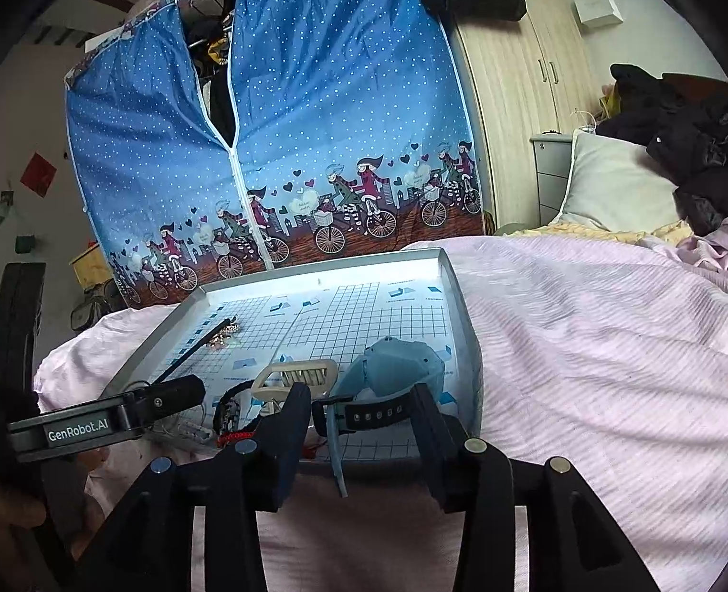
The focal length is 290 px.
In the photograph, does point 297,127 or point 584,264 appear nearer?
point 584,264

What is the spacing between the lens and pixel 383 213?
2.989 ft

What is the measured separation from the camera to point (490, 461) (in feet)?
0.215

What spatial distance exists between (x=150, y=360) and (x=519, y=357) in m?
0.389

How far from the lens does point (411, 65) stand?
69.7 cm

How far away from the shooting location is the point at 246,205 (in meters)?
0.855

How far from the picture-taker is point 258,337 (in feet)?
0.981

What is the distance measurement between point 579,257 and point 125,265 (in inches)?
54.69

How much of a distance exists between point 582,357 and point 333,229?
2.747 feet

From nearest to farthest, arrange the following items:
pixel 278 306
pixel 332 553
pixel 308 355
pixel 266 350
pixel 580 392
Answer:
pixel 332 553 < pixel 580 392 < pixel 308 355 < pixel 266 350 < pixel 278 306

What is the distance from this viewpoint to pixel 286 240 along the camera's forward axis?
925mm

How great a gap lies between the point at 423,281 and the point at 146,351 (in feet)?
1.142

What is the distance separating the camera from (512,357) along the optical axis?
0.189 meters

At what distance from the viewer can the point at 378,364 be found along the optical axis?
0.174 m

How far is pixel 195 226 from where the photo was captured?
2.862 feet

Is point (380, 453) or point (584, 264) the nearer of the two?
point (380, 453)

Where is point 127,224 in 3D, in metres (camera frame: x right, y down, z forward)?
(-0.910, -0.298, 0.837)

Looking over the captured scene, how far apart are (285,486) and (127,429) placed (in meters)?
0.089

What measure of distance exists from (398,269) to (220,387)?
230 millimetres

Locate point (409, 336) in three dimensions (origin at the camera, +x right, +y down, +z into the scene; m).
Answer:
(0.039, 0.034, 0.246)

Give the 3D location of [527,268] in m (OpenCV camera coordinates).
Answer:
(0.191, -0.035, 0.305)

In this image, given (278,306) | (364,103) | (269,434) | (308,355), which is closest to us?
(269,434)

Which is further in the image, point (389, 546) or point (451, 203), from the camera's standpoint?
point (451, 203)
